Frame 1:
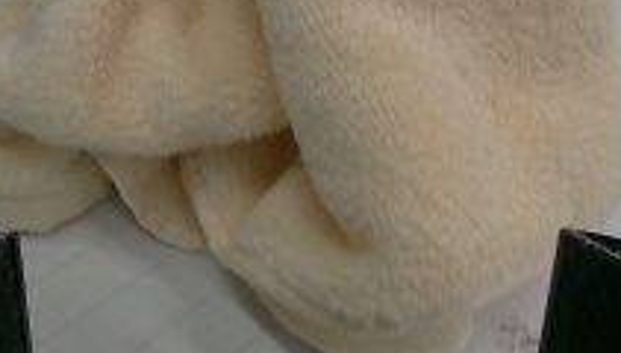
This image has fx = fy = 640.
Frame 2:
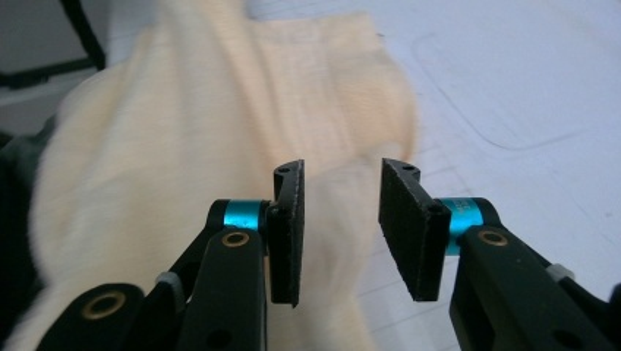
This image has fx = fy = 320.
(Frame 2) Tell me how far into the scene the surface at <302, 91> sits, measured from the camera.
Approx. 0.267 m
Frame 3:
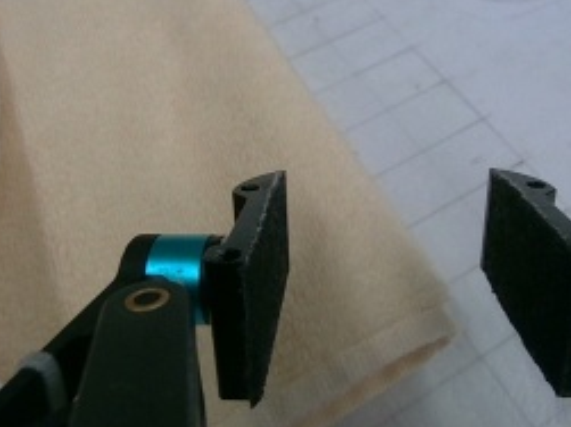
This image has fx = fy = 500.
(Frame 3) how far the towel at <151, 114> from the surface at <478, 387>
Approx. 0.127 m
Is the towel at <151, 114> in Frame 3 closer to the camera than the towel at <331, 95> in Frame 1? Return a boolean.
False
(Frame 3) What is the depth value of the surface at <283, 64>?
Approx. 0.166 m
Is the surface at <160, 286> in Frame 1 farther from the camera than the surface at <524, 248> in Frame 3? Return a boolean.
True
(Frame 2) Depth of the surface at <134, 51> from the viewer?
Approx. 0.299 m
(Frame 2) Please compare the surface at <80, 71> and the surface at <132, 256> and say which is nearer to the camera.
The surface at <132, 256>
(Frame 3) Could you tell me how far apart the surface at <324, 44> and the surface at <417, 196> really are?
Approx. 0.069 m
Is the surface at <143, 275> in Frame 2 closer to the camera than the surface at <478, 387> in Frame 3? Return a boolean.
False
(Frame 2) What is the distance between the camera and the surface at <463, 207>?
Approx. 0.079 m
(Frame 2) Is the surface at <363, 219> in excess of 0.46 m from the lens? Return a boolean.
False
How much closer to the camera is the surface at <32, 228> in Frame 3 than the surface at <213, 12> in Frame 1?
0.023 m
